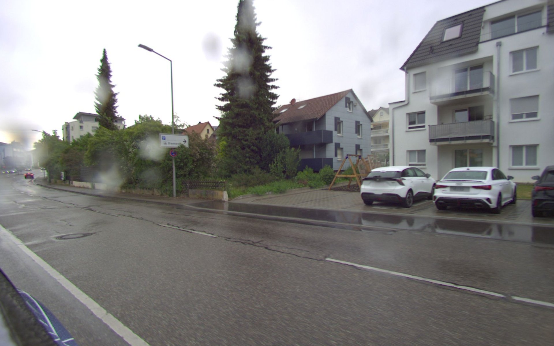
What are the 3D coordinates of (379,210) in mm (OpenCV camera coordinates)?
(3954, 1380, 10650)

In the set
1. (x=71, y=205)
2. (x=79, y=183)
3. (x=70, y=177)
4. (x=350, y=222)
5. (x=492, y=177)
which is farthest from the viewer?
(x=70, y=177)

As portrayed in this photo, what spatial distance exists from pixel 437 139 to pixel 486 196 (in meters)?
12.1

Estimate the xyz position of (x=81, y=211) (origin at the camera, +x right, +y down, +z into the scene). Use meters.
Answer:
(-8.70, 1.73, 13.09)

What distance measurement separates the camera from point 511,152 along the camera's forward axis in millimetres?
17796

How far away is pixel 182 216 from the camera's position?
1066cm

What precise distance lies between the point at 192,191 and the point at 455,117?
1903 cm

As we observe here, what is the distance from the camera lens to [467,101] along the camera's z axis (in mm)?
19707

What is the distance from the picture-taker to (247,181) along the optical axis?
1901 centimetres

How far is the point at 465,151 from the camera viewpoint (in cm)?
2069

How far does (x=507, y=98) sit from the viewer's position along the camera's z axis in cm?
1772

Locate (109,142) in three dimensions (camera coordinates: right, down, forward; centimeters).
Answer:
(-1248, -221, 2199)

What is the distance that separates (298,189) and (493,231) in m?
11.6

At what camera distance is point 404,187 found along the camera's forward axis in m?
10.3

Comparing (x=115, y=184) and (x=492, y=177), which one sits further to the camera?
(x=115, y=184)

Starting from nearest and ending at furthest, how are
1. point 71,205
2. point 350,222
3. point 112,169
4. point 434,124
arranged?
point 350,222, point 71,205, point 434,124, point 112,169

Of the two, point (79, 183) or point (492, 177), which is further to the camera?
point (79, 183)

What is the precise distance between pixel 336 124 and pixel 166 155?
18.0 meters

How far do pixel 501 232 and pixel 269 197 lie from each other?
10.6 m

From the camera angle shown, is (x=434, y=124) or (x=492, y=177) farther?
(x=434, y=124)

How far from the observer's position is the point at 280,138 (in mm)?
23584

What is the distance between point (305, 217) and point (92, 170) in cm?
3170

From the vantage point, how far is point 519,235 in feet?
25.9
